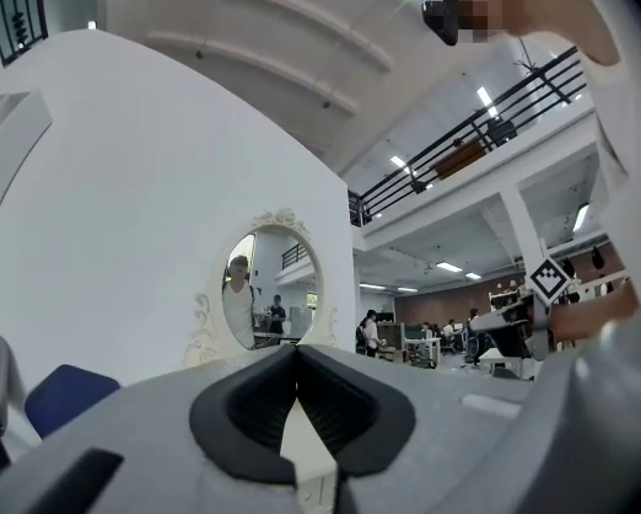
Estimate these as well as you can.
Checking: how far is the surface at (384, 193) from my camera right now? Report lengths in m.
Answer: about 3.88 m
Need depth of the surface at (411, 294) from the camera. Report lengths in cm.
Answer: about 705 cm
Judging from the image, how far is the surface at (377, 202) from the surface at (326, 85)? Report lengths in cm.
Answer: about 331 cm
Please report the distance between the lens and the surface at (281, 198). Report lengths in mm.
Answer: about 907 mm
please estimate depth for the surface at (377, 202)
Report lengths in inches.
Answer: about 149 in
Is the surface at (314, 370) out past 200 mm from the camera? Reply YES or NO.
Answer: NO
